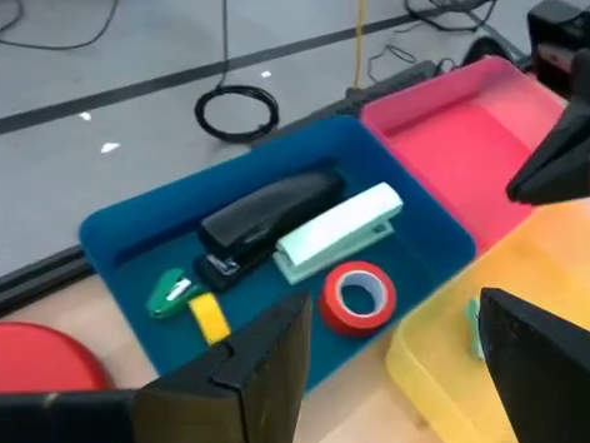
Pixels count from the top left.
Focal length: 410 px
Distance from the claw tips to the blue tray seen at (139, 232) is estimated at 10.7 inches.
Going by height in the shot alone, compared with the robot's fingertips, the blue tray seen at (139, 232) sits higher.
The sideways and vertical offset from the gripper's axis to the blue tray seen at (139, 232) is 7.0 inches left and 2.1 inches down.
